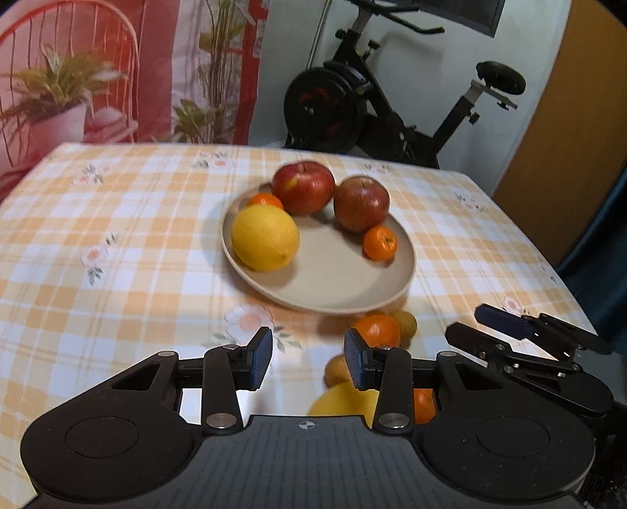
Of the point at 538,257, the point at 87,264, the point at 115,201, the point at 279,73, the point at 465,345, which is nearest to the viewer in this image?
the point at 465,345

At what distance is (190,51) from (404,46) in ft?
3.485

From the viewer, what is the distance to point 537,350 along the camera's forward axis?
0.253 metres

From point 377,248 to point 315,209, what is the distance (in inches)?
3.08

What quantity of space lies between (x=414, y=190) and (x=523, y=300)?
0.816ft

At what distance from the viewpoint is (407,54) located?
1.096 meters

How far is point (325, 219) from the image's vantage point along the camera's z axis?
13.19 inches

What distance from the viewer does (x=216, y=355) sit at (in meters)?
0.096

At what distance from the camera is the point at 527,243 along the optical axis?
425 millimetres

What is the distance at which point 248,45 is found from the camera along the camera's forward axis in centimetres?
73.2

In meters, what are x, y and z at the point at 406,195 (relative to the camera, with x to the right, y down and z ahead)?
(0.157, -0.110, 0.432)

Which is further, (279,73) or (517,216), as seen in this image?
(279,73)

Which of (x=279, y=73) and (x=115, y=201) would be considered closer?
(x=115, y=201)

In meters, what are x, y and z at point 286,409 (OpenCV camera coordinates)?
(-0.014, 0.099, 0.185)

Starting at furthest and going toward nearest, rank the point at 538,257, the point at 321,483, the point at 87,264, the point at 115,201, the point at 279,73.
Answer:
1. the point at 279,73
2. the point at 538,257
3. the point at 115,201
4. the point at 87,264
5. the point at 321,483

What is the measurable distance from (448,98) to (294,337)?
138.4cm

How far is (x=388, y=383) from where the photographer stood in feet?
0.253

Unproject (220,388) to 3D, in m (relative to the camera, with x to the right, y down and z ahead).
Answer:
(-0.024, 0.035, 0.075)

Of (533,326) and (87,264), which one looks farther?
(87,264)

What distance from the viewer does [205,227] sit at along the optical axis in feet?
0.970

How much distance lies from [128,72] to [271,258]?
2.021ft

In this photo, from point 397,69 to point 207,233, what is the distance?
140.8 centimetres

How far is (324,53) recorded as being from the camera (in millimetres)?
1321
